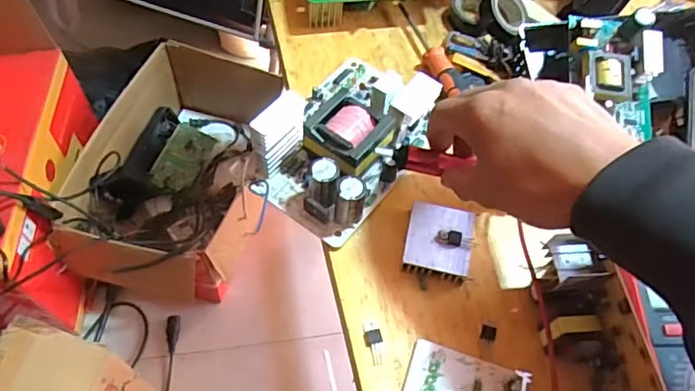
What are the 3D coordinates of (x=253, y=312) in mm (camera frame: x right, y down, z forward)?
(-165, 207, 947)

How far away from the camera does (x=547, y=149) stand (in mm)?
286

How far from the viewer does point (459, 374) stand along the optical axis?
1.151 feet

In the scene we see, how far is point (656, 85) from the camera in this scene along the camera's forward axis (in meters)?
0.510

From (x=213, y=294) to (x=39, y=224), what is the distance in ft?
0.949

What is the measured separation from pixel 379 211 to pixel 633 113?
0.229 meters

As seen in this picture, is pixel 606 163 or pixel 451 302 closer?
pixel 606 163

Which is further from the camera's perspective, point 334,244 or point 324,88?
point 324,88

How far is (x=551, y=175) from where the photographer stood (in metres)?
0.285

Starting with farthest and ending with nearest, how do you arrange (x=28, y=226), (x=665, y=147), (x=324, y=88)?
(x=28, y=226)
(x=324, y=88)
(x=665, y=147)

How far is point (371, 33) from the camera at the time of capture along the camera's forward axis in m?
0.519

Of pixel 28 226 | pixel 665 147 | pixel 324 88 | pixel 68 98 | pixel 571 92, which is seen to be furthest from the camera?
pixel 68 98

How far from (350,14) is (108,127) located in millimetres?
543

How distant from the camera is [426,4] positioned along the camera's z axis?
547mm

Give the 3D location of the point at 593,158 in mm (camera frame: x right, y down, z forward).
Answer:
(126, -19, 275)

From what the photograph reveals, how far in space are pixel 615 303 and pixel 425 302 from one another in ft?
0.397

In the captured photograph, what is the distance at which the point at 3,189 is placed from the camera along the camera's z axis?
0.685 m

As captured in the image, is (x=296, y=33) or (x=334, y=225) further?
(x=296, y=33)

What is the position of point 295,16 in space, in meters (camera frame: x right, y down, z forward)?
(-0.051, -0.176, 0.528)

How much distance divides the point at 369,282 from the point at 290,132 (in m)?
0.128

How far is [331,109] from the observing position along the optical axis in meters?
0.407

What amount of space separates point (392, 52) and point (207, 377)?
0.627 meters

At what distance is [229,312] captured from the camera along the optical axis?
0.938 meters
